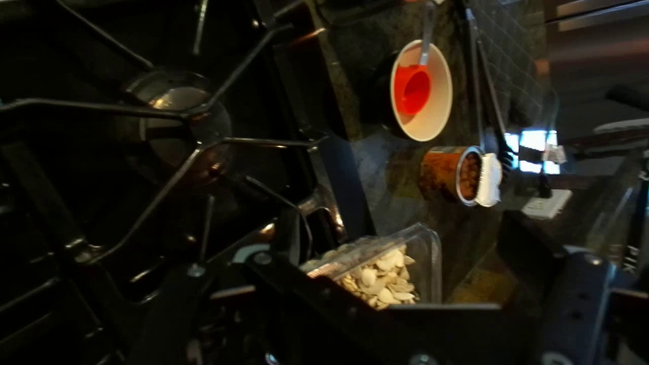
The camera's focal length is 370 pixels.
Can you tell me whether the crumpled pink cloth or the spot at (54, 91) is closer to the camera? Not visible
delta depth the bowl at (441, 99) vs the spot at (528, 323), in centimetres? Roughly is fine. 37 cm
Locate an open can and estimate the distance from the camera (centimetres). (440, 173), 51 cm
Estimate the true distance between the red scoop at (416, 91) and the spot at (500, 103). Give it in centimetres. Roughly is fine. 25 cm
